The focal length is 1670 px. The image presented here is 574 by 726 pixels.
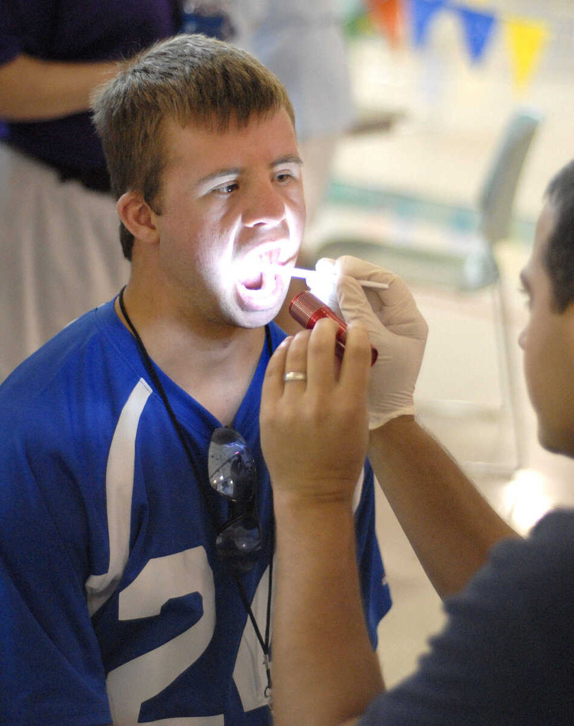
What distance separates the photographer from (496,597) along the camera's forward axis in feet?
4.70

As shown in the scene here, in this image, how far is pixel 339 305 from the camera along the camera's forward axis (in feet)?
7.86

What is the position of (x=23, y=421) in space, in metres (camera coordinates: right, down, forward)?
(-0.33, 0.07, 2.12)

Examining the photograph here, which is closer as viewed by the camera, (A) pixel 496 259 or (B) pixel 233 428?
(B) pixel 233 428

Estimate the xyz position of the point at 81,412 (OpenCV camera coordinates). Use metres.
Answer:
(-0.27, 0.07, 2.21)

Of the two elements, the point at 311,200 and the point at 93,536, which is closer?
the point at 93,536

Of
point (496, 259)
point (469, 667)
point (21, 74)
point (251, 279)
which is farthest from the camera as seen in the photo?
point (496, 259)

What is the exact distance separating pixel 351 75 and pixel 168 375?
3.81 m

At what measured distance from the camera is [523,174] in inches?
370

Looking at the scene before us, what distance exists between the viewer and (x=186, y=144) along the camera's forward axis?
2.28 m

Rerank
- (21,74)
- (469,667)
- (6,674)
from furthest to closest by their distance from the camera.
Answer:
(21,74) → (6,674) → (469,667)

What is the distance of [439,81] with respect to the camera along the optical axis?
16937mm

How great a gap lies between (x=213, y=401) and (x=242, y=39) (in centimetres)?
288

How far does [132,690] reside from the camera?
2.29 m

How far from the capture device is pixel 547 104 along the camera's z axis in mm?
16125

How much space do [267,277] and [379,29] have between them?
25.7 feet

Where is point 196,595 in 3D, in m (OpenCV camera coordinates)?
(-0.12, 0.32, 2.29)

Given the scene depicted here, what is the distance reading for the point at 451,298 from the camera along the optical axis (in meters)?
8.23

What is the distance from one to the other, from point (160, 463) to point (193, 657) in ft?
0.91

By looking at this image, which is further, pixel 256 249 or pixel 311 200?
pixel 311 200

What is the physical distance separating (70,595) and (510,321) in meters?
5.89

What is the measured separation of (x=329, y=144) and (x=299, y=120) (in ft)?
1.21

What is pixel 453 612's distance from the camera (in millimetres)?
1476
